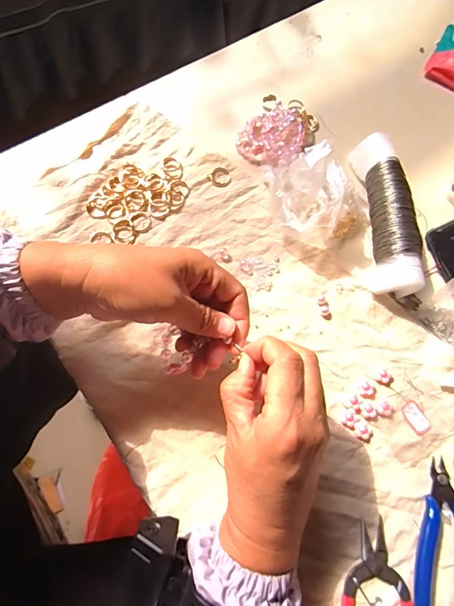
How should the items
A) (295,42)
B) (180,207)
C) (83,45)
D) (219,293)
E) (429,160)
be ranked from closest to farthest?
(219,293)
(180,207)
(429,160)
(295,42)
(83,45)

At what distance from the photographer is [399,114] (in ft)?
1.487

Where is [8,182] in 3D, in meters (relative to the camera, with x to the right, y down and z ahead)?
(-0.238, -0.131, 0.392)

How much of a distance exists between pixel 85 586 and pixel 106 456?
16.87 inches

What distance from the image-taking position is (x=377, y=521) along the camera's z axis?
0.989 ft

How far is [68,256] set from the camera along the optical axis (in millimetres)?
232

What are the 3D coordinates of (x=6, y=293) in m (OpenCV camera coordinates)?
(-0.142, -0.006, 0.232)

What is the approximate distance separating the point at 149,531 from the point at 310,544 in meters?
0.134

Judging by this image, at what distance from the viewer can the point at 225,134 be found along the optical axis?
0.418 meters

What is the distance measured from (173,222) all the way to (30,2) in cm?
65.1

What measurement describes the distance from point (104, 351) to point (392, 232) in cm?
29.4

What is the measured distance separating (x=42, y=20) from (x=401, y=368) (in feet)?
2.931

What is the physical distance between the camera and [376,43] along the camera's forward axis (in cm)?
48.5

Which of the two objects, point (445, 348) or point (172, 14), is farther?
point (172, 14)

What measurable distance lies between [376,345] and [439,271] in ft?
0.366

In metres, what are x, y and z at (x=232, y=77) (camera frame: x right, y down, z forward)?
(0.007, -0.280, 0.447)

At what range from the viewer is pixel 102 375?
325 mm

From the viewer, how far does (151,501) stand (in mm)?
299

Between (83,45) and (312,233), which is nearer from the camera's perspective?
(312,233)

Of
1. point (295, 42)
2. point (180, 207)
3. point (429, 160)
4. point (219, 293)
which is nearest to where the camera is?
point (219, 293)

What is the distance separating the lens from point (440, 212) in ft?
1.337

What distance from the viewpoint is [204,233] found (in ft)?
1.236

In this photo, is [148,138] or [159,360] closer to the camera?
[159,360]
